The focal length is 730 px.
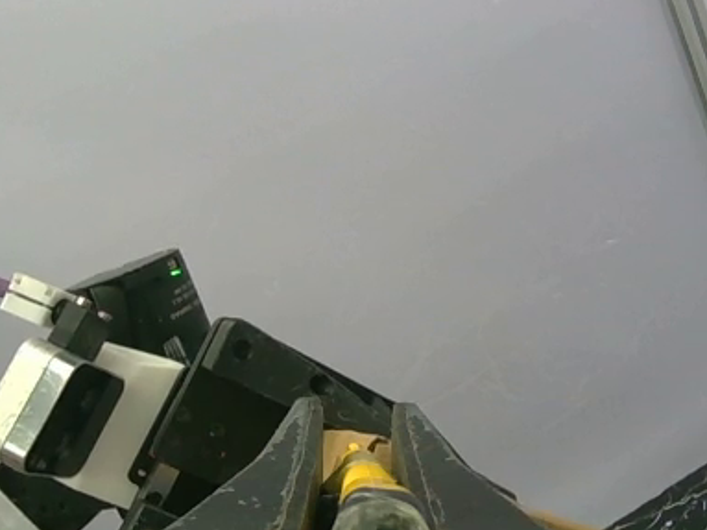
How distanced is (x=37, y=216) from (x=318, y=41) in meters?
0.33

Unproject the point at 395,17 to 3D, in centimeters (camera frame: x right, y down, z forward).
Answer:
(4.5, -26.1, 78.8)

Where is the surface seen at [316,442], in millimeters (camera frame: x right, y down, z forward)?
(-6, 29, 118)

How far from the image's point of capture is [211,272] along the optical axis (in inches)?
29.15

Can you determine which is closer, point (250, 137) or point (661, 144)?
point (250, 137)

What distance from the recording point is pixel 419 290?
799 mm

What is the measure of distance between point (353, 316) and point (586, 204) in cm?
30.9

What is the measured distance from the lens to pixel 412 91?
79.4cm

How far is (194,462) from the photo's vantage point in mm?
270

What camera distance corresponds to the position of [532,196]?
2.733 feet

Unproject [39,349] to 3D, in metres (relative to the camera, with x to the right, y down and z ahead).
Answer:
(-0.107, 0.029, 0.247)

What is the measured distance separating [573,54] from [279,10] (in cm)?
33.8

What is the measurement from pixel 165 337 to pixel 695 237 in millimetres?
756

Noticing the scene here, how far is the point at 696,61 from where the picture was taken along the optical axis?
34.25 inches

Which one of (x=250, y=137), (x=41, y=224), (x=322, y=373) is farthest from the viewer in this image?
(x=250, y=137)

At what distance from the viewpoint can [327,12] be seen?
0.77 metres

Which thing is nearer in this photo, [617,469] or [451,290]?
[451,290]

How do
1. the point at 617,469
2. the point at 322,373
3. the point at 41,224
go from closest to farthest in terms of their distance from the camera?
the point at 322,373, the point at 41,224, the point at 617,469

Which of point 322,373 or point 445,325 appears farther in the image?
point 445,325

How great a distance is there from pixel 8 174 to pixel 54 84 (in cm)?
9.6

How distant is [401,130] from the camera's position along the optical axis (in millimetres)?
791

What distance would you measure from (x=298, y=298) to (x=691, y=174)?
1.673 ft

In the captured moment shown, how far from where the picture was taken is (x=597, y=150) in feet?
2.80
